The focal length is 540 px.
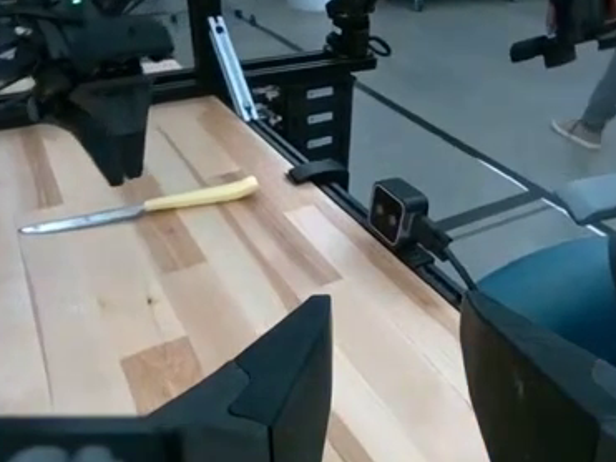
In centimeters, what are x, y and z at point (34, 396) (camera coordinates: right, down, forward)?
(-17.1, 10.3, 35.1)

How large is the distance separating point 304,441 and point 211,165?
1.814 ft

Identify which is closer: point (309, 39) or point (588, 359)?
point (588, 359)

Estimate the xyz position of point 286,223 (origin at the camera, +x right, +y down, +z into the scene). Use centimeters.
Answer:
(-1.9, -0.7, 51.1)

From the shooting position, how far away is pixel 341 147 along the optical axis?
924mm

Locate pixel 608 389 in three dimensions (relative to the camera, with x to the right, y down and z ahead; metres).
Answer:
(0.037, 0.020, 0.064)

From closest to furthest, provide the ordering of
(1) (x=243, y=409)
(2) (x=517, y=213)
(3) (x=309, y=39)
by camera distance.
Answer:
(1) (x=243, y=409)
(2) (x=517, y=213)
(3) (x=309, y=39)

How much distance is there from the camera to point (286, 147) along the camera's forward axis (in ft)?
2.133

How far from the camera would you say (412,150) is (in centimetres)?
258.3

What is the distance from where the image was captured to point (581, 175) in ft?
7.685

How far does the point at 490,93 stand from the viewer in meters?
3.168

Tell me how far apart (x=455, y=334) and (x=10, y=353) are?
1.019 ft

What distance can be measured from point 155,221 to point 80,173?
0.136m

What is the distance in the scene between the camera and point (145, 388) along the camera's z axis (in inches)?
13.99

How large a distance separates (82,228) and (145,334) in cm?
16.3

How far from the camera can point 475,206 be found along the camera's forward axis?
216.2 cm

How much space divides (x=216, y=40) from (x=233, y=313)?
454 millimetres

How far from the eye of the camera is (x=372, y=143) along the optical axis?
2.635 metres

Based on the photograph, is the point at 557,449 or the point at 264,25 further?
the point at 264,25

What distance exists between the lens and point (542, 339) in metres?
0.081

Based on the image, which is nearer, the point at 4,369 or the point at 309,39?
the point at 4,369

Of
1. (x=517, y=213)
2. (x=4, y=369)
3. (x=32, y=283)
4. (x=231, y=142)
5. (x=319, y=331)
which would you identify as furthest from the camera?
(x=517, y=213)

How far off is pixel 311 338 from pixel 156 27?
0.356 metres
